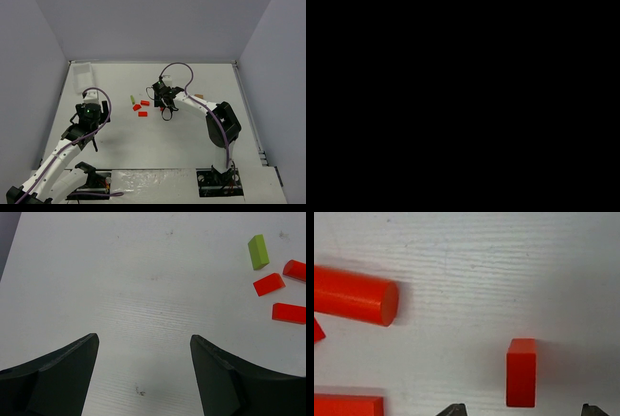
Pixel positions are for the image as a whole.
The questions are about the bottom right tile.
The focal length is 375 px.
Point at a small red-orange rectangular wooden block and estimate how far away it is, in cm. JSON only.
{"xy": [521, 373], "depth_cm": 16.0}
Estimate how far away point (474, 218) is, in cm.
19.5
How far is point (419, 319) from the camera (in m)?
0.207
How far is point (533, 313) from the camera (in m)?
0.204
